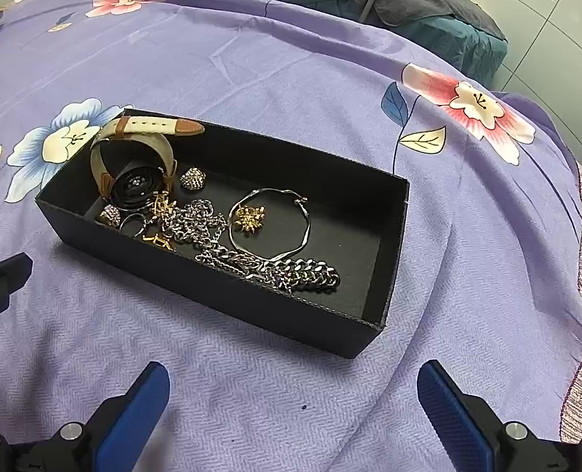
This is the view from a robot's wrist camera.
Camera distance of the spot at pixel (x=179, y=423)? (Unit: cm)
12.2

What's the camera depth reading for the spot at pixel (x=175, y=85)? (Unit: cm)
28.1

Depth reading at the spot at pixel (x=565, y=262)? (Unit: cm)
20.9

Which is farther from the spot the photo was taken from, the spot at pixel (x=549, y=171) or the spot at pixel (x=156, y=249)?
spot at pixel (x=549, y=171)

the depth at the spot at pixel (x=146, y=337)? (Unit: cm)
14.5

What's the distance to the spot at pixel (x=181, y=262) from the camera position? (Unit: cm)
13.0

How far is the spot at pixel (x=565, y=262) from the spot at pixel (x=156, y=249)? (Unit: cm)
31.0

How far is the spot at pixel (x=146, y=337) to the spot at pixel (x=181, y=262)? (Unit: cm)
4.9

